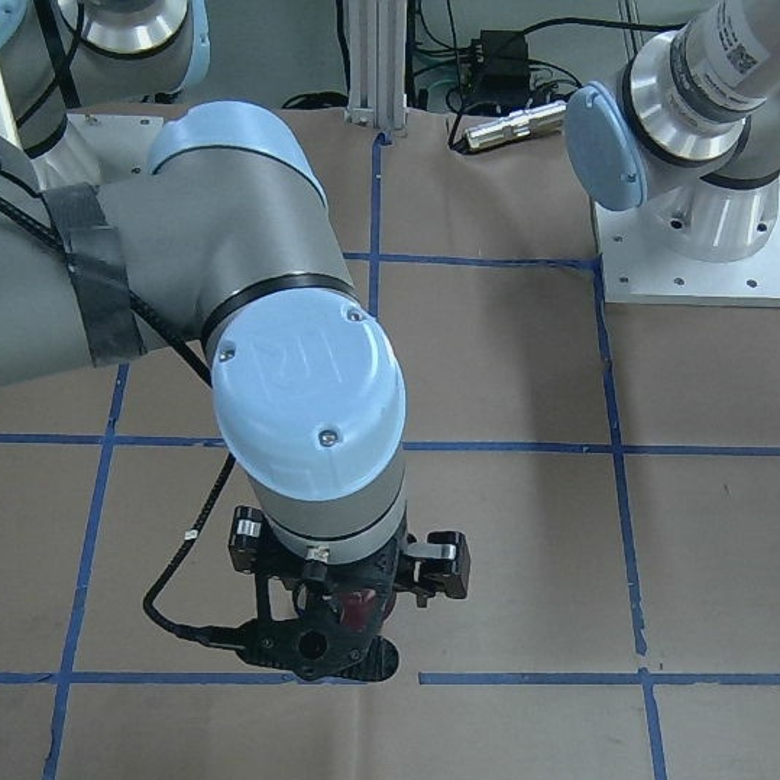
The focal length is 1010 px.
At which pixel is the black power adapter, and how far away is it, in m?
(495, 65), 2.286 m
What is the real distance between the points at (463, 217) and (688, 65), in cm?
36.3
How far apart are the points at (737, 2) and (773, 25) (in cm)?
4.4
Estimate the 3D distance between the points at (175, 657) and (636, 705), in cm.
39.3
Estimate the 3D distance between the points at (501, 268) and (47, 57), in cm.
48.2
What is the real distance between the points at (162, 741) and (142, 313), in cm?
47.8
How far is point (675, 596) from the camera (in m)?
0.905
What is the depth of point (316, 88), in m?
2.229
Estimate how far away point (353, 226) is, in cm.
110.4
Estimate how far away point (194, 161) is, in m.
0.454
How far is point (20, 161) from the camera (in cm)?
45.6
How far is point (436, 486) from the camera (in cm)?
95.0
